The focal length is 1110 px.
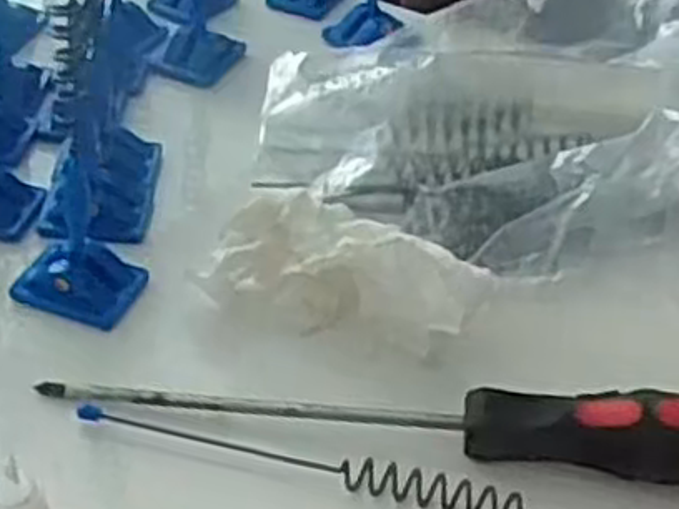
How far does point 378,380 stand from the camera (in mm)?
419

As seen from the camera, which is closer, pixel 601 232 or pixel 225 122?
pixel 601 232

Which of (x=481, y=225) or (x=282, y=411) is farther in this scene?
(x=481, y=225)

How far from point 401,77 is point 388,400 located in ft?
0.454

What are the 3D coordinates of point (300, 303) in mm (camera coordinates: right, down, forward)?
(-15, 19, 422)

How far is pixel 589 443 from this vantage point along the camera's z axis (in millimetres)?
362

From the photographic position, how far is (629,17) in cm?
55.3

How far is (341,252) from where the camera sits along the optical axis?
15.51 inches

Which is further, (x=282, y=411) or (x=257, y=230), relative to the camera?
(x=257, y=230)

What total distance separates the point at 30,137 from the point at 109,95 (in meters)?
0.051

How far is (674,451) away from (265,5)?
1.191 feet

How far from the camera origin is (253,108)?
560 millimetres

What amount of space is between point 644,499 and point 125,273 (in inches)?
8.06

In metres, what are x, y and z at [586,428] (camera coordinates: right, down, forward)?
(0.079, 0.056, 0.360)

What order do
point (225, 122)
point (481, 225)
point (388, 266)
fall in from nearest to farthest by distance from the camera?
point (388, 266) < point (481, 225) < point (225, 122)

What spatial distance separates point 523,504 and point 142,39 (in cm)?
32.6

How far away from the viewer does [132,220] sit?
0.453 metres

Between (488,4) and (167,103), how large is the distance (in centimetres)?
16.8

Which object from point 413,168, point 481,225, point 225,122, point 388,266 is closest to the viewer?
point 388,266

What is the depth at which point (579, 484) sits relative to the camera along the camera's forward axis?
369 millimetres

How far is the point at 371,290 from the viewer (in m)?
0.408

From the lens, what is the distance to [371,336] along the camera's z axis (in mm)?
421

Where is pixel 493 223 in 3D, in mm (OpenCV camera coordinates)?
(60, -12, 437)
